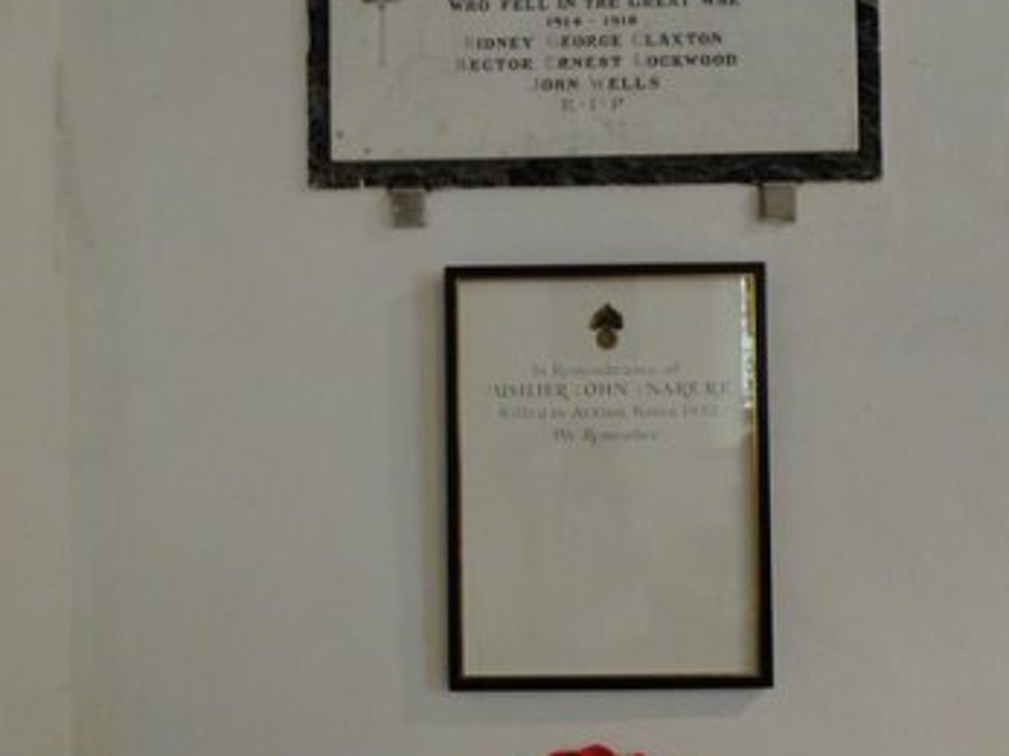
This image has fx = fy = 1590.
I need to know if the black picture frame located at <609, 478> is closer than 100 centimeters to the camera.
No
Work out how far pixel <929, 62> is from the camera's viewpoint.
Approx. 201 centimeters
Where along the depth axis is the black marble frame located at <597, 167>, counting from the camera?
Approx. 201 centimeters
